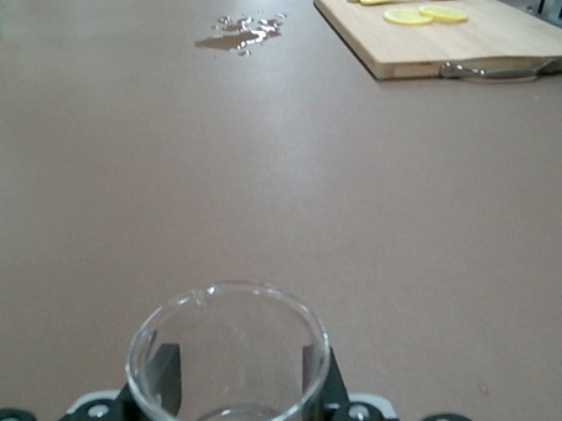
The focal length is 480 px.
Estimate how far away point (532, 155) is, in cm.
32.7
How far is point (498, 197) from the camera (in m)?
0.286
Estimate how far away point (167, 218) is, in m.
0.270
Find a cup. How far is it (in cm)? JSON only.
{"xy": [229, 373], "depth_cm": 15.2}
